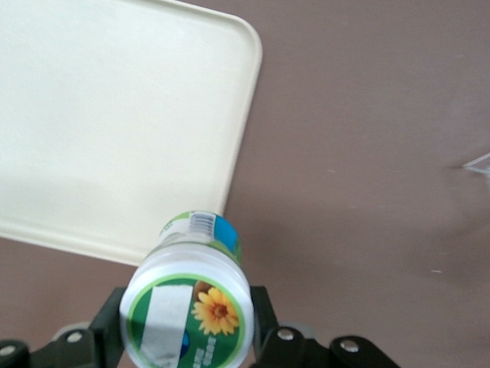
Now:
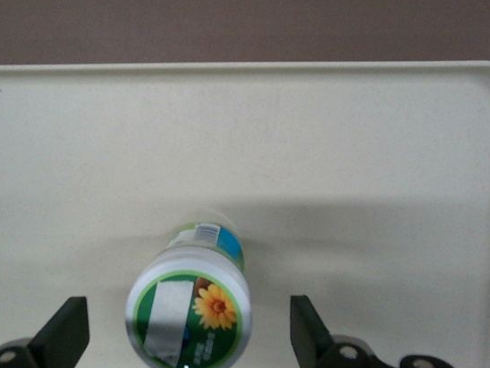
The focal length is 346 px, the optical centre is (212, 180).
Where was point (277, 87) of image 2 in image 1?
[114, 1]
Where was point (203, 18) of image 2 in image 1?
out of view
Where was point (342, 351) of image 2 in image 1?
on the gripper
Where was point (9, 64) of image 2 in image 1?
out of view
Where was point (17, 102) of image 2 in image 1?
out of view
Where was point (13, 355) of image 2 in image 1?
on the gripper
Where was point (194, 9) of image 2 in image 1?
out of view
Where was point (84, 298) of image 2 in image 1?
on the gripper
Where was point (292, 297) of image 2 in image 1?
on the gripper
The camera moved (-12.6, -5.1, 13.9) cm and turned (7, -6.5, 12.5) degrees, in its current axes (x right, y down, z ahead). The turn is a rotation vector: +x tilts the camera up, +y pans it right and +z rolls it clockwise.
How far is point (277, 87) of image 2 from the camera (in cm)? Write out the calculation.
In image 1: (114, 1)
Lens distortion: small
With the camera's turn undone = (114, 1) rotated by (-7, 6.5, -12.5) degrees = (130, 75)
Parallax in x = 130 - 277 = -147 px
Pixels from centre = 130 - 212 = -82 px
Depth = (focal length · move right - pixels from centre · move ahead) / parallax = (346 · (-12.6) - (-82) · 13.9) / (-147) = (-4359.6 - (-1139.8)) / (-147) = -3219.8 / (-147) = 21.9 cm
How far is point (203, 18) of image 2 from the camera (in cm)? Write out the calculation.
In image 1: out of view, so can't triangulate
Estimated depth ≈ 21.4 cm
